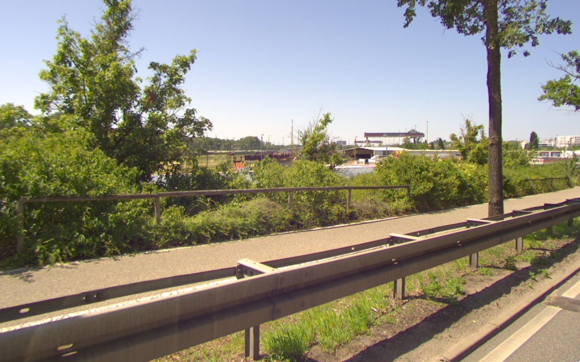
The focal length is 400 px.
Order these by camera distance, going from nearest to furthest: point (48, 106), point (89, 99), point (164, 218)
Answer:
point (164, 218)
point (89, 99)
point (48, 106)

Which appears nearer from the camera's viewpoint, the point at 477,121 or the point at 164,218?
the point at 164,218

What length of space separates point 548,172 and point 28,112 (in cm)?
2712

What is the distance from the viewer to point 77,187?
18.8ft

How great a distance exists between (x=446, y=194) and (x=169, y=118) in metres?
9.20

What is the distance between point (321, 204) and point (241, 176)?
2.21m

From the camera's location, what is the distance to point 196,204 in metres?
8.81

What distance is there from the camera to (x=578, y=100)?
16460 mm

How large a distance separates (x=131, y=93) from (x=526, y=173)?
2026 cm

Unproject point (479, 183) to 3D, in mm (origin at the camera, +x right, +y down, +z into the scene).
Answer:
(7221, 80, 15945)

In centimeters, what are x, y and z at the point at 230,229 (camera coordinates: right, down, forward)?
(-106, 83, 713)

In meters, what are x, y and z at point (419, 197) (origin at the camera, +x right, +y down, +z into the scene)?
(4.06, 0.50, 12.96)

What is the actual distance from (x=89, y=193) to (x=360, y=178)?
11162mm

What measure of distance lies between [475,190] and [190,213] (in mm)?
12136

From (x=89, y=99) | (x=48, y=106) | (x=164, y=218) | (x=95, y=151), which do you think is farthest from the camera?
(x=48, y=106)

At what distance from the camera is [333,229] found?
8.52 metres

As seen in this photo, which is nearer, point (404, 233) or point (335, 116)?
point (404, 233)

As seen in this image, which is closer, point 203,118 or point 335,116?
point 203,118

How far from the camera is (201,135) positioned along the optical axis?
28.9 feet

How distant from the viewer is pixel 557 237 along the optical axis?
318 inches

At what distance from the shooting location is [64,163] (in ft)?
18.9

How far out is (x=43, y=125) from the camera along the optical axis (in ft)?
29.7

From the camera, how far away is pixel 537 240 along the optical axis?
24.8 feet
